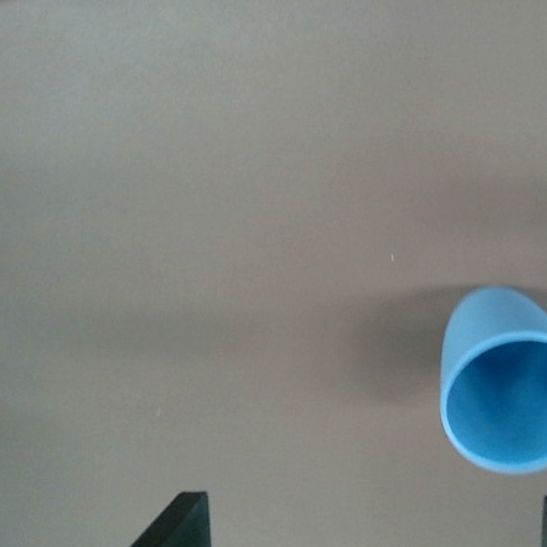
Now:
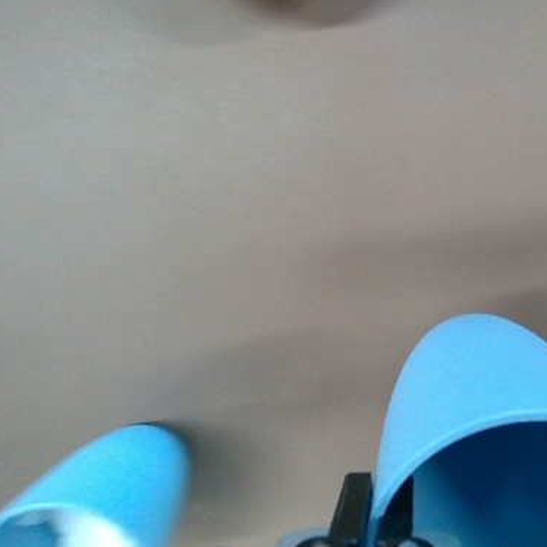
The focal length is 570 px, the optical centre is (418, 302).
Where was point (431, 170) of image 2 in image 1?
[61, 166]
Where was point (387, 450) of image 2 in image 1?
moved
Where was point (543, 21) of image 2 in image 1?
[170, 40]
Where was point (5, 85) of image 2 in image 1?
out of view
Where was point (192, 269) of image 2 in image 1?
out of view
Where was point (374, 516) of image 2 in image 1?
on the gripper
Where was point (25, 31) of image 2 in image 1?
out of view
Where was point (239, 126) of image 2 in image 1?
out of view
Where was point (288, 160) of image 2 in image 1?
out of view
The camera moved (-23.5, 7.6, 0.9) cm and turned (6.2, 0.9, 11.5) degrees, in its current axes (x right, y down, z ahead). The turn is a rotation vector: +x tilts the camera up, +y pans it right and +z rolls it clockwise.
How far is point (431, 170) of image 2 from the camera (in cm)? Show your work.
Same point in image 1: (61, 166)
Lens distortion: small
Corrected for the turn = (61, 166) rotated by (-6.2, -0.9, -11.5) degrees = (39, 302)
Disparity in x = 39 - 431 = -392 px
Pixels from centre = 39 - 418 = -379 px
Depth = (focal length × move right - pixels from centre × move ahead) / disparity = (570 × (-23.5) - (-379) × 0.9) / (-392) = (-13395 - (-341.1)) / (-392) = -13053.9 / (-392) = 33.3 cm
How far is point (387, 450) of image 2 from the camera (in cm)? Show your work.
Same point in image 1: it moved, so can't triangulate
Estimated depth ≈ 15.2 cm
